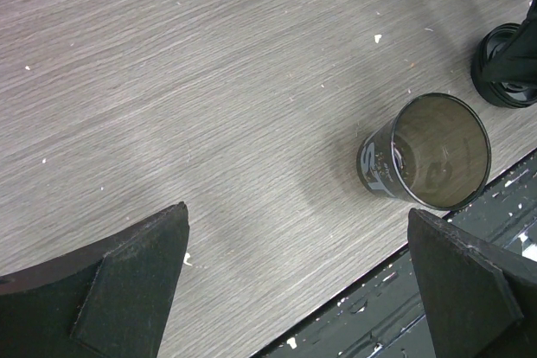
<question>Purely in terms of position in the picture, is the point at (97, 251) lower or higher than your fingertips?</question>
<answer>Lower</answer>
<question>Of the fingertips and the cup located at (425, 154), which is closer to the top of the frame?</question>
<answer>The cup located at (425, 154)</answer>
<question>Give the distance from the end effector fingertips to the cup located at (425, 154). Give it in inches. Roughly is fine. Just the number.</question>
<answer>9</answer>
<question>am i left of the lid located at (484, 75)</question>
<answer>Yes</answer>
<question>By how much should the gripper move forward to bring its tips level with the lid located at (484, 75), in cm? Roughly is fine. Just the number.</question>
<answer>23</answer>
